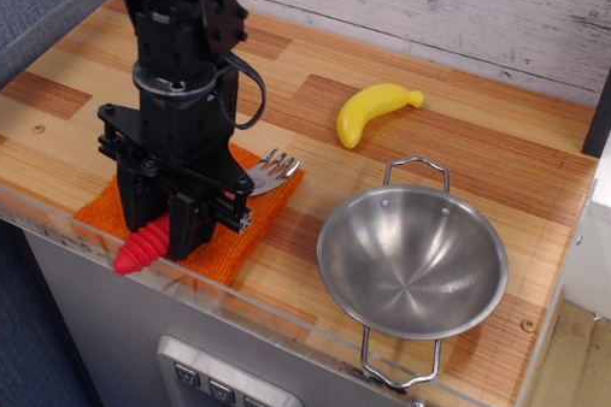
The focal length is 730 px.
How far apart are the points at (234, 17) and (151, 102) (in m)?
0.058
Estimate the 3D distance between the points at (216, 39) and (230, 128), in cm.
7.2
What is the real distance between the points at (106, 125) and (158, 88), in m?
0.077
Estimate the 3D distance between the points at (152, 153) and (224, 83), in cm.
5.1
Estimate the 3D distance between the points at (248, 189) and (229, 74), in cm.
5.9
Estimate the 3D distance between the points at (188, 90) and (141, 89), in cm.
2.2
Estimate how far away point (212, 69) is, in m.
0.354
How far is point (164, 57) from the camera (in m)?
0.333
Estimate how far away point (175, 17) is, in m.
0.321
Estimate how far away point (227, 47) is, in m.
0.345
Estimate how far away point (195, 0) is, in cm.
33.5
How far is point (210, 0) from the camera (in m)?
0.311
